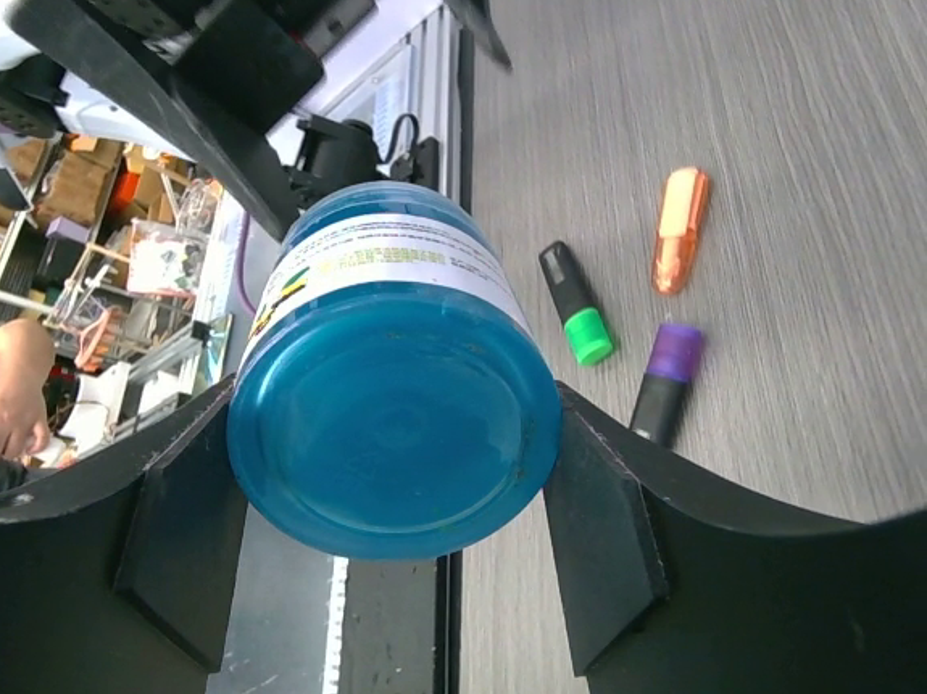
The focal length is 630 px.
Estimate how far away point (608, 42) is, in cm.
53.1
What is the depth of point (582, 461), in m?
0.106
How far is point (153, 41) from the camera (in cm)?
24.0
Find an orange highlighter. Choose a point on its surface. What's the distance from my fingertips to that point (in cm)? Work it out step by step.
Where the fingertips would meet: at (401, 389), depth: about 14.9 cm
Orange highlighter: at (685, 200), depth: about 40.8 cm
Ahead = object depth - fingertip depth = 40.8 - 14.9 = 25.9 cm
Right of the fingertips: about 18.0 cm
Down from the fingertips: about -9.1 cm
Straight-line distance = sqrt(ahead^2 + right^2 + down^2) = sqrt(25.9^2 + 18.0^2 + (-9.1)^2) = 32.8 cm
